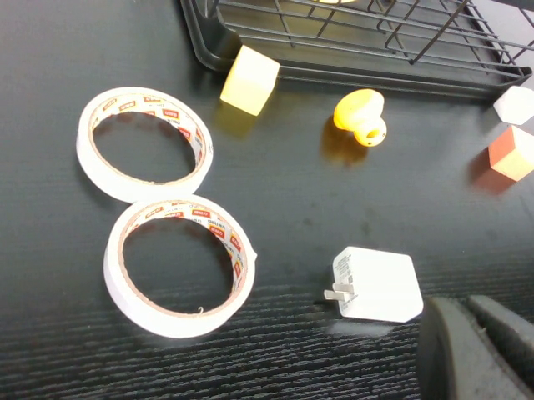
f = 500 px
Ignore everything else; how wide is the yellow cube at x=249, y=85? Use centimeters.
Something like 3.9 centimeters.
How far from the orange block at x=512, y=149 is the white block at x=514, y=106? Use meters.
The distance is about 0.105 meters.
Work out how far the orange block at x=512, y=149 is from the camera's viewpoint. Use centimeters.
Close to 54.7 centimeters.
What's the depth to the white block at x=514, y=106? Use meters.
0.622 meters from the camera.
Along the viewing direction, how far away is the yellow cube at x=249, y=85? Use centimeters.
Approximately 43.8 centimeters.
